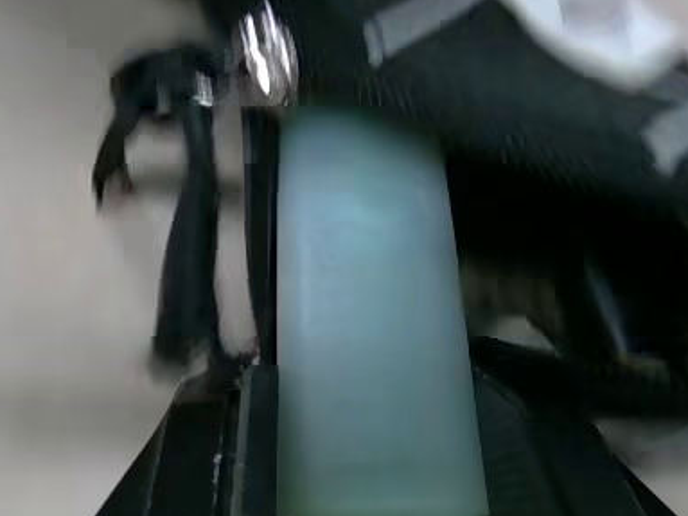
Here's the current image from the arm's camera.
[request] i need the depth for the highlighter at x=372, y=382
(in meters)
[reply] Somewhere near 0.079 m.
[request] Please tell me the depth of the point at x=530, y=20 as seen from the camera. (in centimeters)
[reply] That's 9.4 cm.
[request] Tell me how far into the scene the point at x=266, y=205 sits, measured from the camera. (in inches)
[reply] That's 3.7 in.
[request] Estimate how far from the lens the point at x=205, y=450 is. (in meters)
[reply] Roughly 0.067 m.
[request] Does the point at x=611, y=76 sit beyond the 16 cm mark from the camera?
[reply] no
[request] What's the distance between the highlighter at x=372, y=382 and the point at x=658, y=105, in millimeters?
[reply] I'd say 48 mm.
